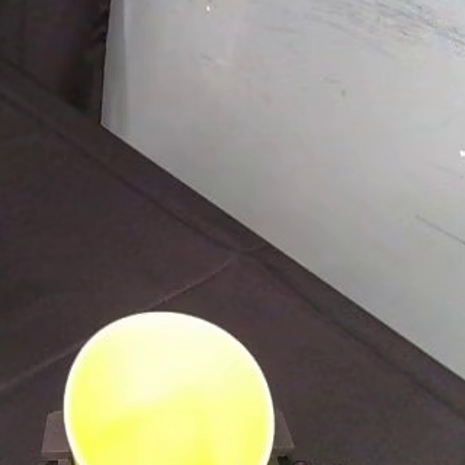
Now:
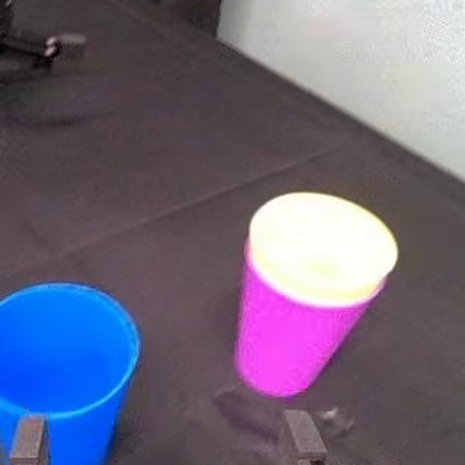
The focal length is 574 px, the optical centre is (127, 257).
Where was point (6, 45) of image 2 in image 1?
out of view
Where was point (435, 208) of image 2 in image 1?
[326, 344]
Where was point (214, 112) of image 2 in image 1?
[93, 227]
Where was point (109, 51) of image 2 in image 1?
out of view
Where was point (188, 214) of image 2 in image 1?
[55, 374]
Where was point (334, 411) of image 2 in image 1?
out of view
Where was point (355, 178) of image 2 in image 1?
[243, 308]
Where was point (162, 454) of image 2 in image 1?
out of view
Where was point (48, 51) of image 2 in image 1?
out of view
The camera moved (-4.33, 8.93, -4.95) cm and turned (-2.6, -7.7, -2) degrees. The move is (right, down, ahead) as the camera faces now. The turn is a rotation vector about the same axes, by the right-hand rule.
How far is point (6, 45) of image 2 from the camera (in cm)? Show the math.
Same point in image 1: out of view, so can't triangulate
Depth by eye ≈ 40.9 cm
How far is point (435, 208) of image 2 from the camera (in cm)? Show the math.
Same point in image 1: (326, 344)
Lens distortion: small
Without the rotation = (326, 344) rotated by (2.6, 7.7, 2) degrees = (413, 330)
Parallax in y = 330 - 208 = 122 px
Pixels from centre = 330 - 257 = 73 px
Depth = (focal length × move down - pixels from centre × move ahead) / parallax = (574 × 8.93 - 73 × (-4.95)) / 122 = (5125.82 - (-361.35)) / 122 = 5487.17 / 122 = 45.0 cm
